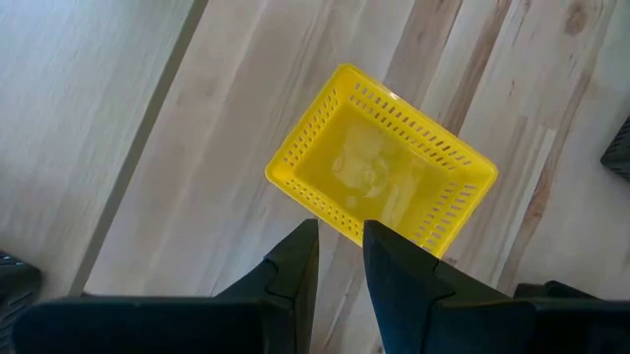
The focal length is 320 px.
[request] Measure the gap from the fingertips to the yellow basket at [370, 163].
[reply] 20.5 cm
[request] From the jaws, how far left or right is the black basket at [615, 158]?
[reply] 25.9 cm to the right
[request] The black basket at [615, 158]: how far in front of the fingers, along the direction the hand points?
[reply] 17.9 cm
